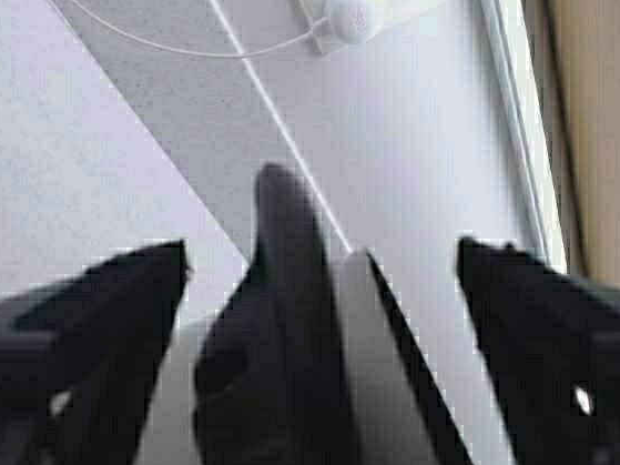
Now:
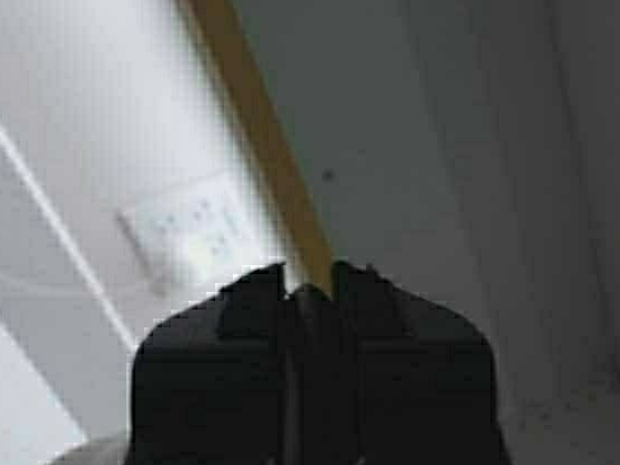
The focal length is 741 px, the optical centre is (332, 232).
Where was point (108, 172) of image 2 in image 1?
out of view
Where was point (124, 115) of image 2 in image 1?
out of view
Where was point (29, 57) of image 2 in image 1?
out of view
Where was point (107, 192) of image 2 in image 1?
out of view
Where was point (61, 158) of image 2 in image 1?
out of view
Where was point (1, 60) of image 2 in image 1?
out of view
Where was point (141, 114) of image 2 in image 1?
out of view
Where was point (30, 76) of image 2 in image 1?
out of view
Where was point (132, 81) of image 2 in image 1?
out of view
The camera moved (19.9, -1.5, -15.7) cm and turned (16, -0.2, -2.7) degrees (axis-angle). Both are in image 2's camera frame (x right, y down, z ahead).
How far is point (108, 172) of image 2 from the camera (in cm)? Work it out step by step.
In image 1: out of view, so can't triangulate
Depth ≈ 61.2 cm
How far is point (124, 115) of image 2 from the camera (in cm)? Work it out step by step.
In image 1: out of view, so can't triangulate
Depth ≈ 59.0 cm
